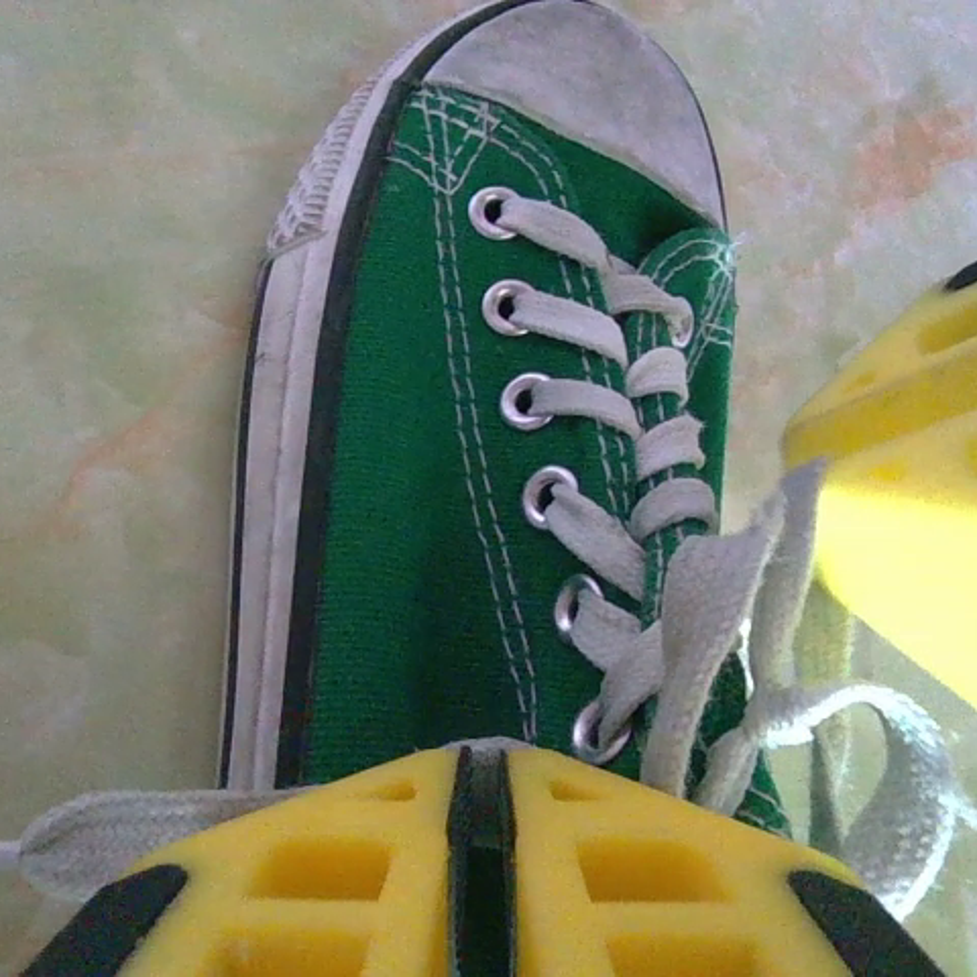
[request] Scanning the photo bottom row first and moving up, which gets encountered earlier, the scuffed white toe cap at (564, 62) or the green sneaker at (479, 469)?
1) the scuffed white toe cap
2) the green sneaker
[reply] 2) the green sneaker
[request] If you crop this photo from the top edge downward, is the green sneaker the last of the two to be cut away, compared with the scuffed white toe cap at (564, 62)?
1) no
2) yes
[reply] 2) yes
